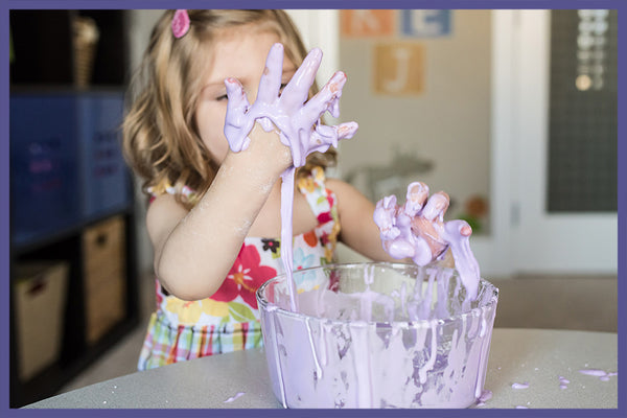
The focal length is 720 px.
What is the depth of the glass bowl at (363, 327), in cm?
62.4
